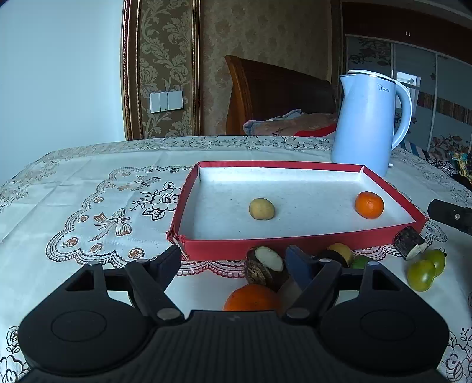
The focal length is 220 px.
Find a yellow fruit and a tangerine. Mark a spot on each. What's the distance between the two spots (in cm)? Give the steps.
Yellow fruit: pixel (261, 208), depth: about 26.4 cm
Tangerine: pixel (368, 205), depth: about 26.2 cm
Gap in the image plane: about 15.1 cm
Depth gap = 26.4 - 26.2 = 0.2 cm
Total distance = sqrt(gap in the image plane^2 + depth gap^2) = sqrt(15.1^2 + 0.2^2) = 15.1 cm
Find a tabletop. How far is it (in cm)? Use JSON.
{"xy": [73, 188], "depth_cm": 34.2}
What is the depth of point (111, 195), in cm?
32.4
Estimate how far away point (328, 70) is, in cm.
227.2
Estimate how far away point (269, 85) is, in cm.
134.9
